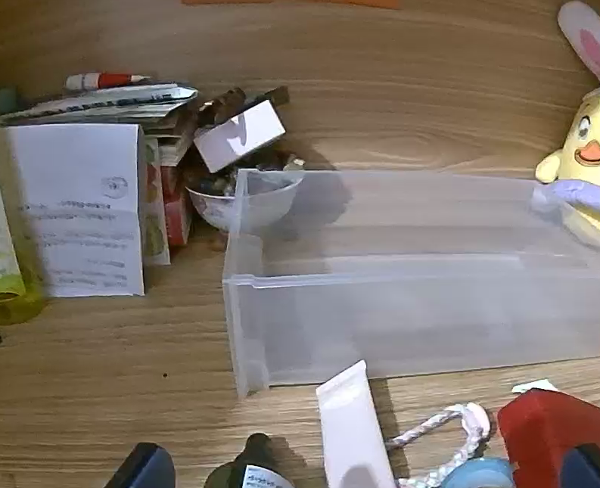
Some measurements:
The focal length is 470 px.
Estimate depth: the spot at pixel (405, 327). Answer in cm. Round it. Write numbers in words.
Twenty-four centimetres.
Which has the larger depth value, the spot at pixel (338, 362) or the spot at pixel (331, 474)?
The spot at pixel (338, 362).
So which is further, the spot at pixel (599, 242) or the spot at pixel (147, 429)?
The spot at pixel (599, 242).
If you measured straight from the spot at pixel (19, 455) to the spot at pixel (147, 429) with a ruler, what would you get, in cm? Round it. Write numbers in words.
Eight centimetres.
Is the spot at pixel (109, 51) further away from the camera than the spot at pixel (19, 455)? Return a boolean.
True
Q: distance between the spot at pixel (405, 327) and the spot at pixel (109, 51), in cm? Round it. Write numbers in words.
Thirty-seven centimetres.
Measure the spot at pixel (599, 242) to the spot at pixel (331, 474), straight line. Answer in cm. Round it. Write numbers in words.
Twenty-four centimetres.
